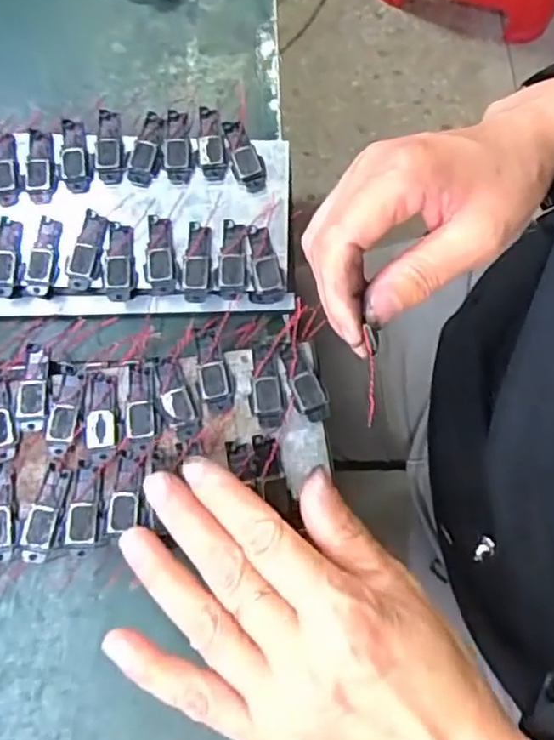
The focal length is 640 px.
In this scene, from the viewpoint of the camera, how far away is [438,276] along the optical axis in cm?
25.6

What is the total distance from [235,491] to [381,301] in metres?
0.096

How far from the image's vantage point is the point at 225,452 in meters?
0.298

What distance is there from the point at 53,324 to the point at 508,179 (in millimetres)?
232

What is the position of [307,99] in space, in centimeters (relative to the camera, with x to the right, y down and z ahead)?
(5.7, -51.2, 113.5)

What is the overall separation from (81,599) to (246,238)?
182 millimetres

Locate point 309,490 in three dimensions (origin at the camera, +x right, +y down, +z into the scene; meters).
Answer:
(0.013, 0.045, 0.262)

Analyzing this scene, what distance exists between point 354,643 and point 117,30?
13.58 inches

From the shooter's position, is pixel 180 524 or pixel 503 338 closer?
pixel 180 524

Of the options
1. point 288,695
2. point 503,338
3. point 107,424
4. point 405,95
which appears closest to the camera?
point 288,695

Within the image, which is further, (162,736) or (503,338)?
(503,338)

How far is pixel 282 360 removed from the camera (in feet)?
1.006

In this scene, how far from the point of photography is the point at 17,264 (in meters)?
0.314

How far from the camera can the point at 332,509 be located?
261 mm

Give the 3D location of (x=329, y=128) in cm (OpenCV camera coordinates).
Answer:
(9.7, -44.8, 111.9)

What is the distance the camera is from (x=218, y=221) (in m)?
0.316

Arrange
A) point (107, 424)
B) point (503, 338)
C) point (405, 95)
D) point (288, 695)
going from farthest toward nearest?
1. point (405, 95)
2. point (503, 338)
3. point (107, 424)
4. point (288, 695)

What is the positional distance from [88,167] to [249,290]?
10.5 cm

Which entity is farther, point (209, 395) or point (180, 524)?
point (209, 395)

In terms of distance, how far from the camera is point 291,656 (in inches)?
9.69

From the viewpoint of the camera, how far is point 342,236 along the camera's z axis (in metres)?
0.243

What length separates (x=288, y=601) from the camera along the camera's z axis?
24.8 cm

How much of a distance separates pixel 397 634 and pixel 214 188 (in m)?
0.214
